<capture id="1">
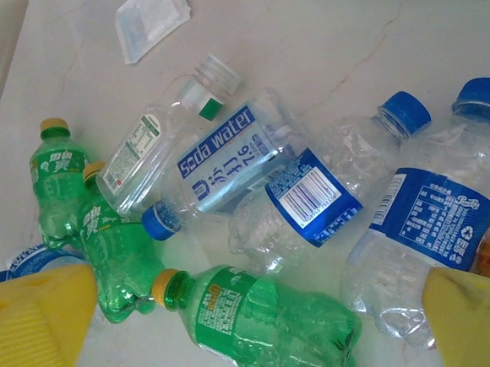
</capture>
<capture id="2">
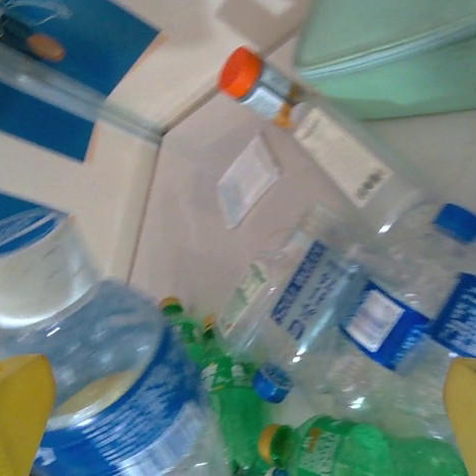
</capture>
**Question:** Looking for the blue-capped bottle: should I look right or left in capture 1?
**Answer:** right

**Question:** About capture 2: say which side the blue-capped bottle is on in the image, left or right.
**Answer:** right

